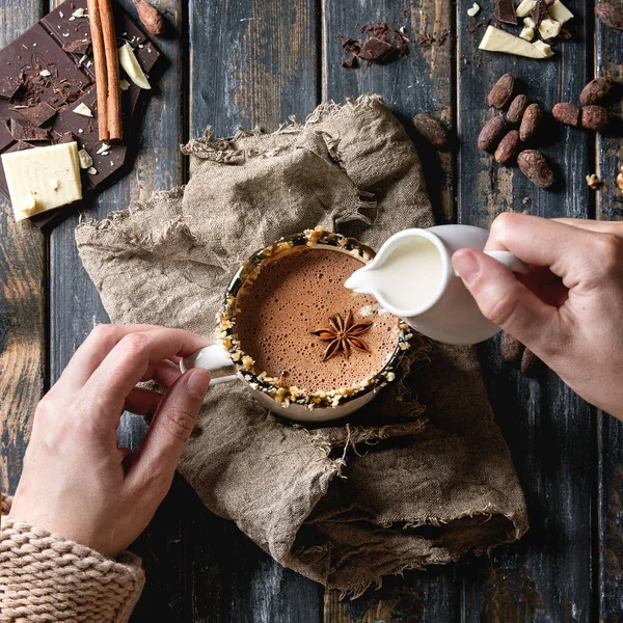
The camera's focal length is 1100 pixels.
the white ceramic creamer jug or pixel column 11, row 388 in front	the white ceramic creamer jug
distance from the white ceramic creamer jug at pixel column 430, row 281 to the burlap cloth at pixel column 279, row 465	14 cm
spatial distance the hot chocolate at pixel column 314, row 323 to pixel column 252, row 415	6 cm
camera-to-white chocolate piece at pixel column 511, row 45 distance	62 cm
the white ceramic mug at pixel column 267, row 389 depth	55 cm
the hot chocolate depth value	57 cm
